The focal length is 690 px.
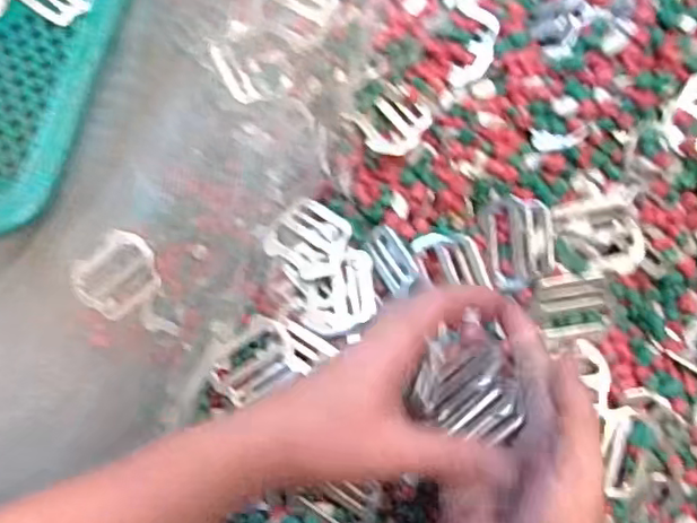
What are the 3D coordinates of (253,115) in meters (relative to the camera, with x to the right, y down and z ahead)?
(-0.067, -0.102, 0.489)

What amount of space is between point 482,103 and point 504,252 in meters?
0.096

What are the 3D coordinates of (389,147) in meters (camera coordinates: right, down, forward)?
(0.026, -0.074, 0.451)

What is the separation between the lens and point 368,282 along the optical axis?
457 millimetres

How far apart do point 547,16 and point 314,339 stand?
0.255 m

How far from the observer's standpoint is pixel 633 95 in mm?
417

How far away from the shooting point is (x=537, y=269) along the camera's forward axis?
431mm

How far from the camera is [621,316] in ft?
1.505

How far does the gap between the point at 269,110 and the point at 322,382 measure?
0.228 m

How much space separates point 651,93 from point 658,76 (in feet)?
0.039

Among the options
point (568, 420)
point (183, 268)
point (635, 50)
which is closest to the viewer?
point (568, 420)

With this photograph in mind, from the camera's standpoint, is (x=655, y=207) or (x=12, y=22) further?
(x=12, y=22)

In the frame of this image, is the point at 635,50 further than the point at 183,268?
No

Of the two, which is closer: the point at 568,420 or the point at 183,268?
the point at 568,420

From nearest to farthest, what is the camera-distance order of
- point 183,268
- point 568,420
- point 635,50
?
1. point 568,420
2. point 635,50
3. point 183,268

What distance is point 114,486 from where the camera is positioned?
0.945 ft

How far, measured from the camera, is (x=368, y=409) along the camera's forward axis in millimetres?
313

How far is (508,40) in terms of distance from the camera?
17.48 inches

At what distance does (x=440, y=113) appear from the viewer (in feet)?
1.501

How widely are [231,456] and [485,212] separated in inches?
9.32

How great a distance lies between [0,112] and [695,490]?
54.1cm

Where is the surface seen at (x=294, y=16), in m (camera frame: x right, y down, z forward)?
(-0.036, -0.164, 0.470)

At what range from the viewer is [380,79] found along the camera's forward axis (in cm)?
45.9
